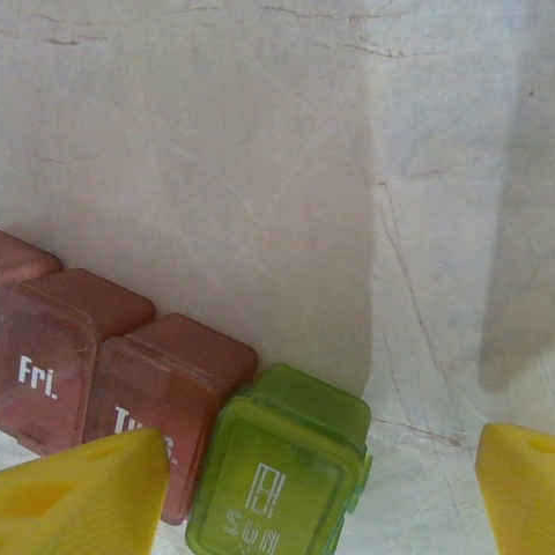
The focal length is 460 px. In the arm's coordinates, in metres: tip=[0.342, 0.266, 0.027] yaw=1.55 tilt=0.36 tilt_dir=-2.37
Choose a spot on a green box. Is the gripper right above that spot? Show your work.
Green box: at (288, 465)
Where the gripper would land: (319, 450)
Gap right in the picture ≈ -0.003 m
Gap up in the picture ≈ 0.003 m
Picture right, in the arm's axes = (cos(yaw), sin(yaw)) = (cos(1.55), sin(1.55)) = (0.021, 1.000)
Picture up, in the arm's axes = (-sin(yaw), cos(yaw)) = (-1.000, 0.021)
Move = gap right · picture right + gap up · picture up = -0.003 · (0.021, 1.000) + 0.003 · (-1.000, 0.021) = (-0.003, -0.003) m
Goal = tip + move = (0.342, 0.266) + (-0.003, -0.003) = (0.339, 0.263) m
Length of the move = √((-0.003)² + (-0.003)²) = 0.004 m
Lined up (within 0.02 m)? 0.004 < 0.02, so yes
